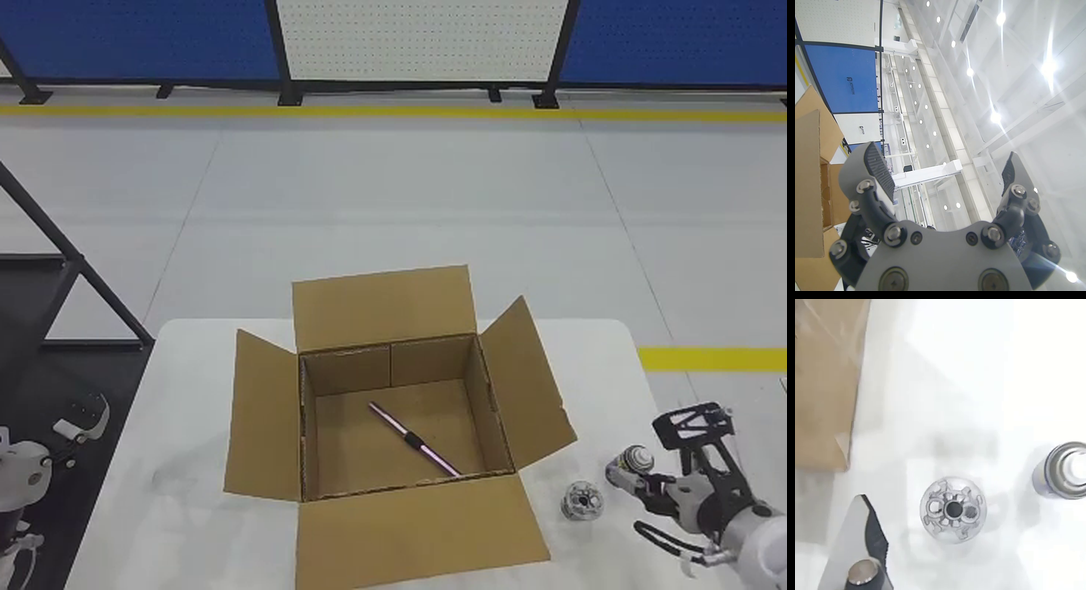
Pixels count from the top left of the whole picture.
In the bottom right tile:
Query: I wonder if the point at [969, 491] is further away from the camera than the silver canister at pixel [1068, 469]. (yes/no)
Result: yes
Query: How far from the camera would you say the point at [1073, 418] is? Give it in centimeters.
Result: ~31.3 centimeters
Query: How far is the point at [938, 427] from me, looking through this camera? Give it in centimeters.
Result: ~34.5 centimeters
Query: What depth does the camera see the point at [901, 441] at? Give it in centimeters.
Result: ~35.1 centimeters
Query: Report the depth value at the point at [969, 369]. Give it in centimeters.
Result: ~34.7 centimeters
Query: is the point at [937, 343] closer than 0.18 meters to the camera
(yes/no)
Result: no
